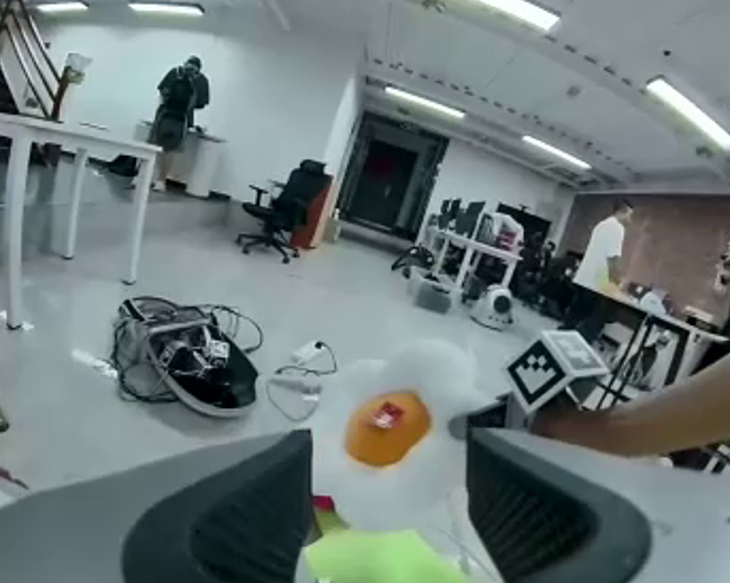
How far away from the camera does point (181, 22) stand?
356.4 cm

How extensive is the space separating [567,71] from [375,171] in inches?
156.87

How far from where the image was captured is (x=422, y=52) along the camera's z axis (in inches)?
145.00

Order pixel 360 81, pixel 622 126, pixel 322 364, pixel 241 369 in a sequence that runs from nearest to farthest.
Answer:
pixel 241 369
pixel 322 364
pixel 622 126
pixel 360 81

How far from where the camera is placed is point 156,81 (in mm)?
3751

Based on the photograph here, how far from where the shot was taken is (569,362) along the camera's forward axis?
0.29 meters

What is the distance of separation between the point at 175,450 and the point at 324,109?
416.1cm

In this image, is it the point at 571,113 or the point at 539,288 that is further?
the point at 539,288

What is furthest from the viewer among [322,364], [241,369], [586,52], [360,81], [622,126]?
[360,81]

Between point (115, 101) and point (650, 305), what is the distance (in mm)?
6498

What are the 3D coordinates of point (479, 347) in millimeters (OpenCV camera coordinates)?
(936, 470, 2514)

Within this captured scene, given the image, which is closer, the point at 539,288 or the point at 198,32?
the point at 198,32

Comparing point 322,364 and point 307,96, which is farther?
point 307,96

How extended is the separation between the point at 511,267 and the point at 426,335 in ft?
5.27

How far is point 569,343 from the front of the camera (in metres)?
0.31

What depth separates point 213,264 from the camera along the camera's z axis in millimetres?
2511

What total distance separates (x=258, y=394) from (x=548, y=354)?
1.12 meters

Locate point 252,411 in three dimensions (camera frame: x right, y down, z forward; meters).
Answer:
(-0.402, 0.426, 1.086)

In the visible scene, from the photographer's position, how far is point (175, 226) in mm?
3059

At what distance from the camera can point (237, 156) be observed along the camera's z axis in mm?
3967

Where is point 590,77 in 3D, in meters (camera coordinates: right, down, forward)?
(2.270, -2.193, 2.440)

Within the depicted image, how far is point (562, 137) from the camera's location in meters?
4.56

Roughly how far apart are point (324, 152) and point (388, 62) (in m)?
1.98
